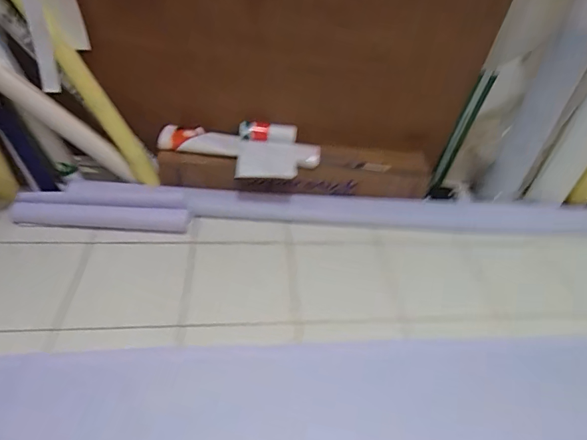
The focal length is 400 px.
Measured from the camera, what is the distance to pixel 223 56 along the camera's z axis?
4.344 ft

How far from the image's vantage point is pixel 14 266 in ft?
3.882

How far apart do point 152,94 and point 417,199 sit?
1.023 metres

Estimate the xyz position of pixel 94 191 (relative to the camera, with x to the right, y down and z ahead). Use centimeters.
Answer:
(-65.4, -9.5, 133.2)

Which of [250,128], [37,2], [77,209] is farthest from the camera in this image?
[250,128]

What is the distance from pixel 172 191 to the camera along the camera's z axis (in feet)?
4.454

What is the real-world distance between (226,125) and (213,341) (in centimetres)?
76.2

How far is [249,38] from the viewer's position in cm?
128.5

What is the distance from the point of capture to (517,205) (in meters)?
1.510

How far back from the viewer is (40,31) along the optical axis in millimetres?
1105

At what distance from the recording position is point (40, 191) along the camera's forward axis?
4.240 feet

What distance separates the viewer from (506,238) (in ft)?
4.635

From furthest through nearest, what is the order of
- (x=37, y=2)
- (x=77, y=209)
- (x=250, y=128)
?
(x=250, y=128) → (x=77, y=209) → (x=37, y=2)

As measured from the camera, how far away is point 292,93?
145.2cm

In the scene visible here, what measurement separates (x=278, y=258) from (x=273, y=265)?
28mm

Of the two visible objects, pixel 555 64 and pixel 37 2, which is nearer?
pixel 37 2

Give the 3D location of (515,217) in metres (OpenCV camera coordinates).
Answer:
(0.836, -0.009, 1.478)

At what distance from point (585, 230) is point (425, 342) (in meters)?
0.925

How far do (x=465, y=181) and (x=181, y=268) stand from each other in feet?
3.763

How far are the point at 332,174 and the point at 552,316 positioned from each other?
0.850 metres

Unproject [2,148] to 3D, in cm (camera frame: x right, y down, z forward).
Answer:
(-87.6, -21.6, 123.3)

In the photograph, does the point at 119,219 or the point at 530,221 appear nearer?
the point at 119,219

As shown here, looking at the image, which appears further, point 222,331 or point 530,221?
point 530,221
